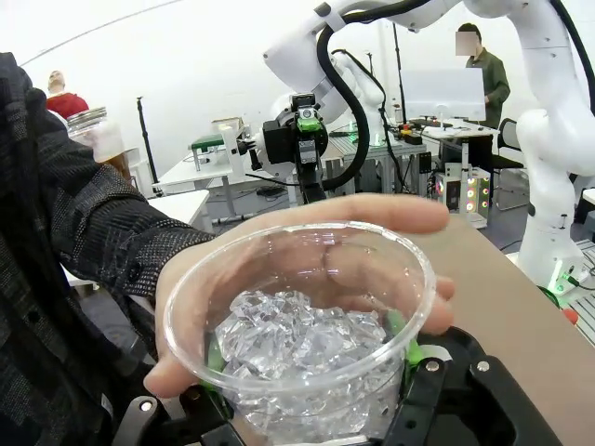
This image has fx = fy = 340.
> ok so point column 412, row 71 and point column 536, row 268, which one is further away from the camera in this shot
Reply in plain English.
Of point column 412, row 71 and point column 536, row 268, the one sitting further away is point column 412, row 71.
> Now find how far point column 469, row 182 is from point column 505, row 245. Answer in m. Round it. Reply in plain English.
A string stretched from point column 505, row 245 to point column 469, row 182 would measure 0.6 m.
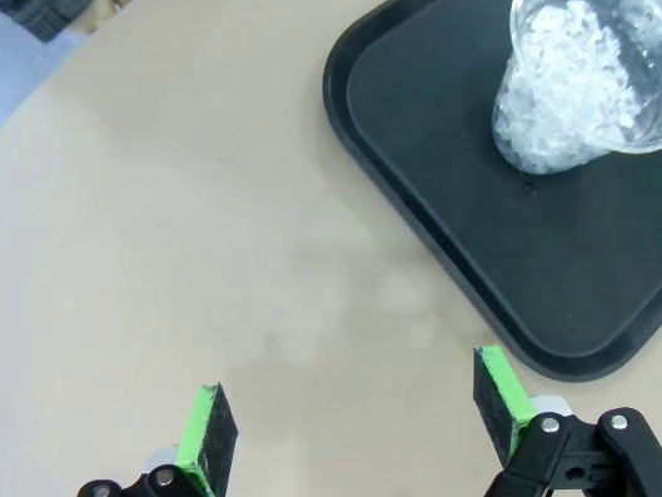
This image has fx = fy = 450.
> ok so point column 608, row 73 and point column 322, row 4, which one is further away from the camera in this shot
Reply in plain English.
Of point column 608, row 73 and point column 322, row 4, the one sitting further away is point column 322, row 4.
> Now find how far point column 68, row 251 is from point column 608, row 73. Answer in m. Round it. Reply in plain English.
A string stretched from point column 608, row 73 to point column 68, row 251 would measure 0.3 m.
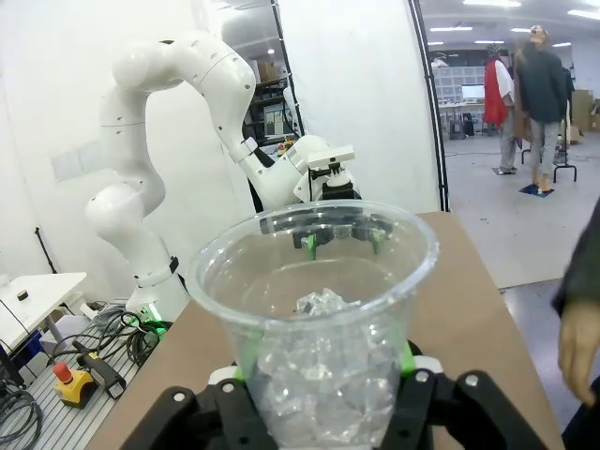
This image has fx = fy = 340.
> ok so point column 246, row 139 and point column 81, row 334, which one is further away from the camera in this shot
Reply in plain English.
Of point column 246, row 139 and point column 81, row 334, the one sitting further away is point column 81, row 334.
> Now find how far point column 97, row 382 is from point column 246, row 139. Answer in m. Round it. Reply in plain English.
A string stretched from point column 246, row 139 to point column 97, row 382 would measure 0.6 m.
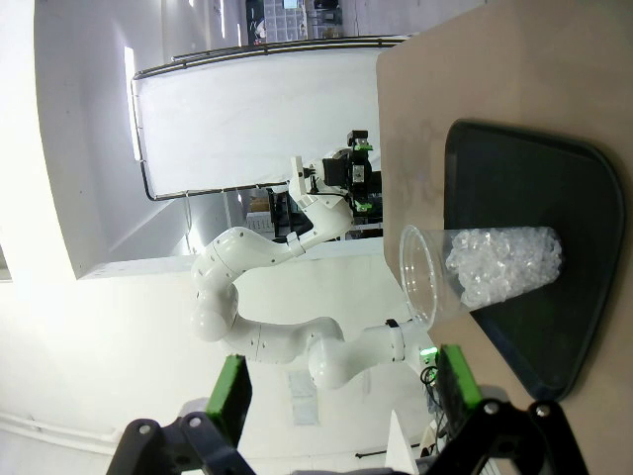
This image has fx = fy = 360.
> ok so point column 325, row 368 and point column 84, row 409, which one is further away from the camera in this shot
Reply in plain English.
Of point column 325, row 368 and point column 84, row 409, the one sitting further away is point column 84, row 409.
> Now find how far point column 236, row 59 is from point column 80, row 287. Answer in m. Round it. Reply in plain English.
A string stretched from point column 80, row 287 to point column 236, row 59 would measure 1.8 m.
